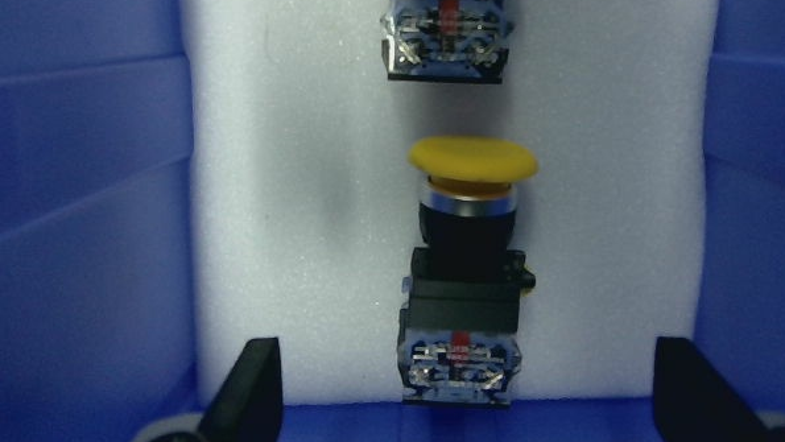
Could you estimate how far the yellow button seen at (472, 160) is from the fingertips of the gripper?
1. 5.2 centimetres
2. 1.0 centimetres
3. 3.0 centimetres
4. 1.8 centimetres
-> 1.
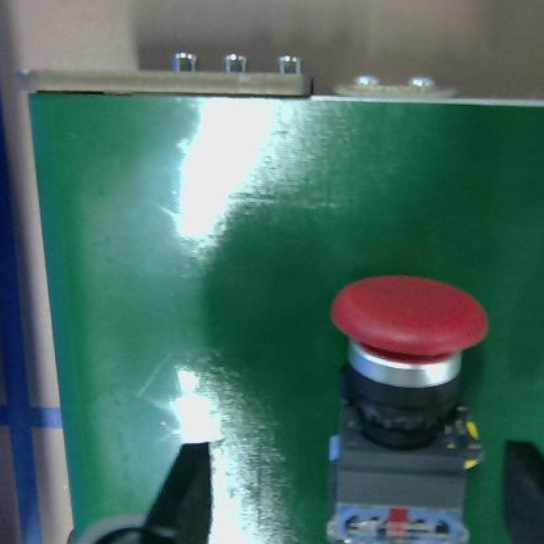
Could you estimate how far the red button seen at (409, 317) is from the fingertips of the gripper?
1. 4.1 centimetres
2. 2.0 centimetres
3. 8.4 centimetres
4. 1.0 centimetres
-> 1.
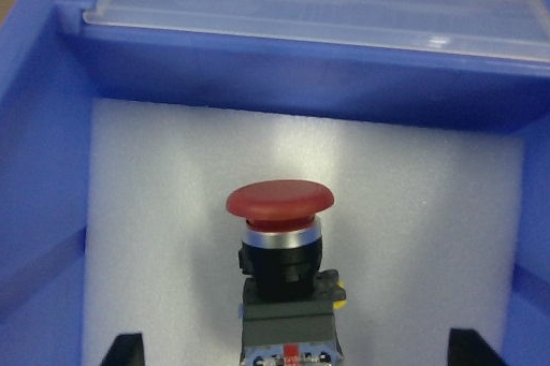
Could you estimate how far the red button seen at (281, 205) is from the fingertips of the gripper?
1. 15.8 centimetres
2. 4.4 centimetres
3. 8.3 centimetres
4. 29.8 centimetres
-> 2.
